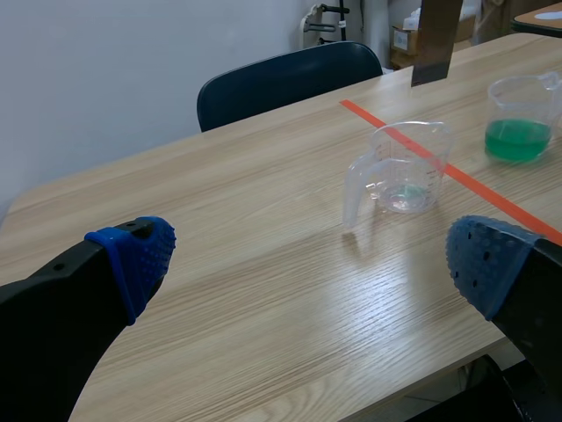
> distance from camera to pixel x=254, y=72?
About 75.6cm
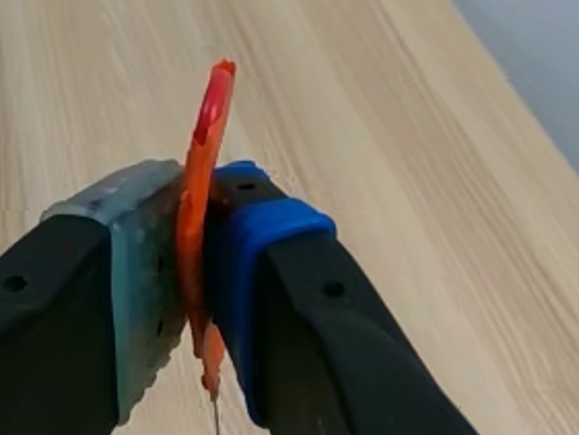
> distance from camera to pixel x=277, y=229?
About 10.4cm
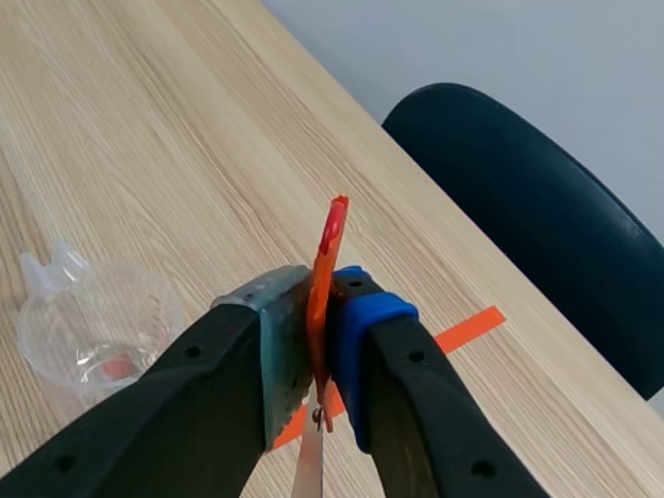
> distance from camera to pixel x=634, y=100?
About 98.6cm
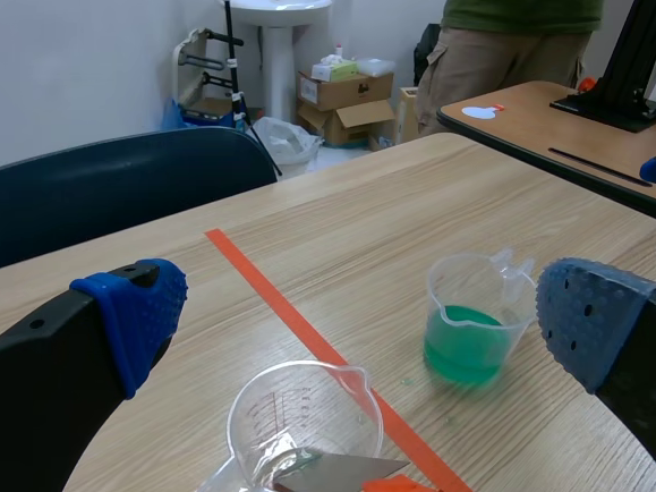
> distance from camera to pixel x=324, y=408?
About 31.2cm
